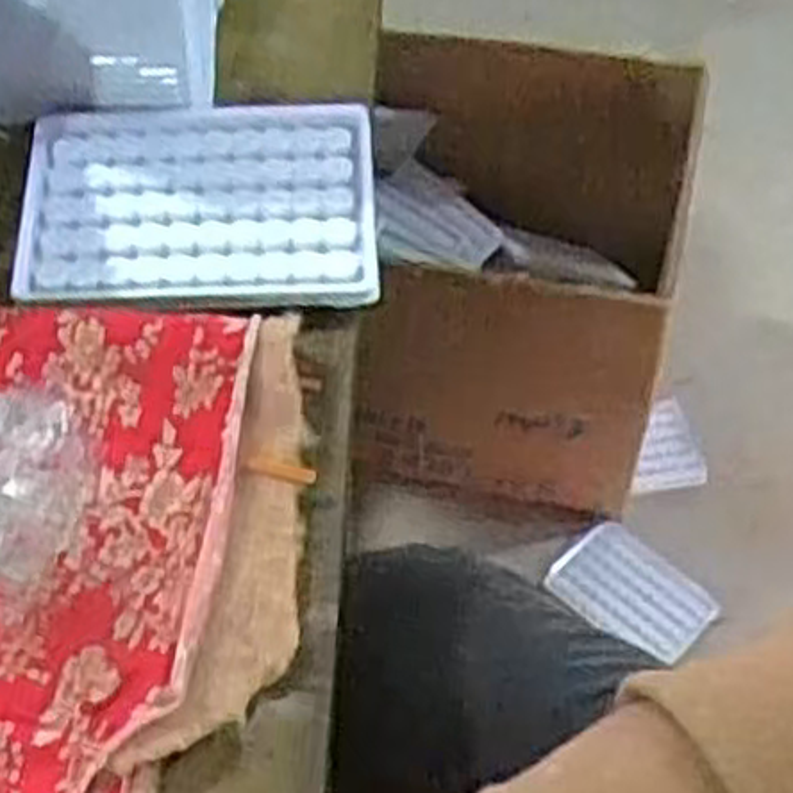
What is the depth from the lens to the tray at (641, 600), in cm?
118.8
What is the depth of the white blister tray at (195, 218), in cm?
49.6
